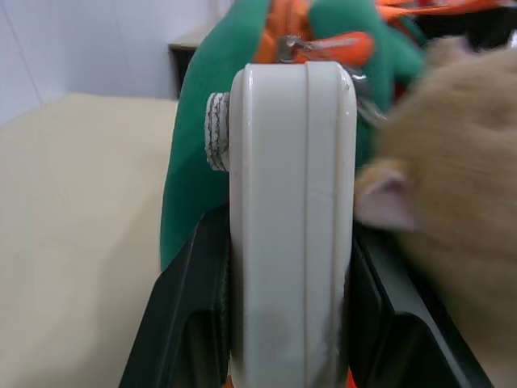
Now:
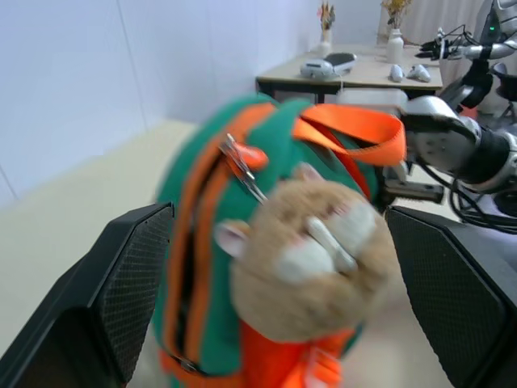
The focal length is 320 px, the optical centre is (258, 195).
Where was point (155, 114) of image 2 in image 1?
[53, 85]
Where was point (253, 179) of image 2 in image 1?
moved
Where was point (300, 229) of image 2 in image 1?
moved
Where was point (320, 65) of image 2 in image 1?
hidden
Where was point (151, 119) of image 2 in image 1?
[48, 91]
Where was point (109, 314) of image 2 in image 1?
on the gripper
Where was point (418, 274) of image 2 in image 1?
on the gripper
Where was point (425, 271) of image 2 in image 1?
on the gripper
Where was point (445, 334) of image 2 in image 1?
on the gripper
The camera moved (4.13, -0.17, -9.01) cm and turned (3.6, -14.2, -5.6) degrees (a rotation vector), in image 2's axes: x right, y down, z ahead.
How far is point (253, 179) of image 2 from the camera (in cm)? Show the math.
Match in image 1: it moved, so can't triangulate
Depth ~ 17.4 cm
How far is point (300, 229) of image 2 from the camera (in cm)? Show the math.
Match in image 1: it moved, so can't triangulate
Depth ~ 13.7 cm
